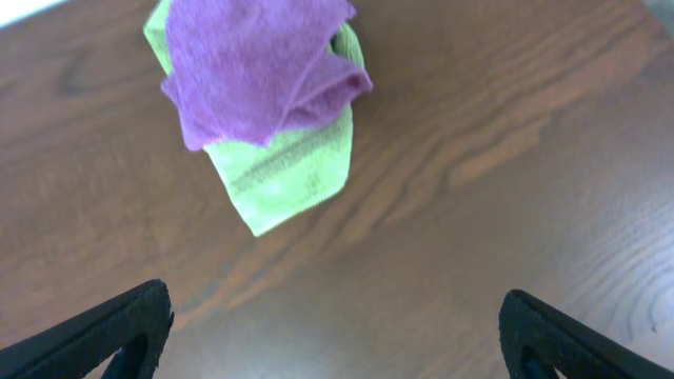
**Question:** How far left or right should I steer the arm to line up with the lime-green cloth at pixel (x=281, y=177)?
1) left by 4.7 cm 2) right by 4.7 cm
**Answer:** 1

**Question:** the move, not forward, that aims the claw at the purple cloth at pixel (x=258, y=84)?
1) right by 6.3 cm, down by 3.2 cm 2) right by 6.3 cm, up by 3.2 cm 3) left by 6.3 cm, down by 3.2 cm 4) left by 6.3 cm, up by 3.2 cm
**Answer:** 4

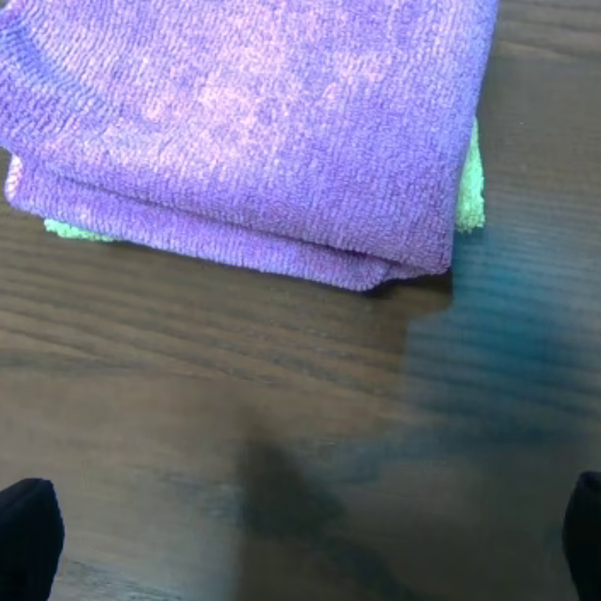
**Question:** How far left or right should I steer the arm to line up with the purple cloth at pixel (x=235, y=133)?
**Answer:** left by 1.7 cm

